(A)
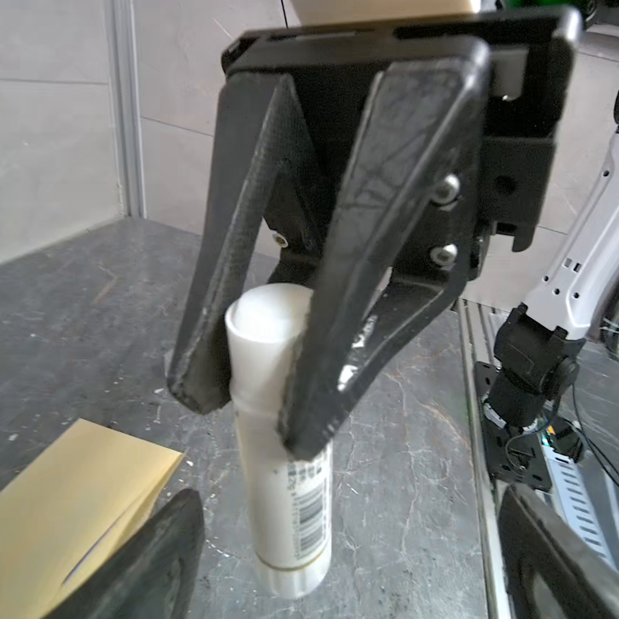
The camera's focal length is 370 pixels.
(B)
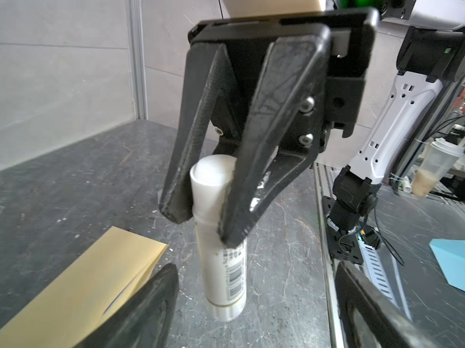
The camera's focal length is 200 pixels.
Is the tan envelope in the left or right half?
left
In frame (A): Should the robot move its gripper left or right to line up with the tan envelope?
left
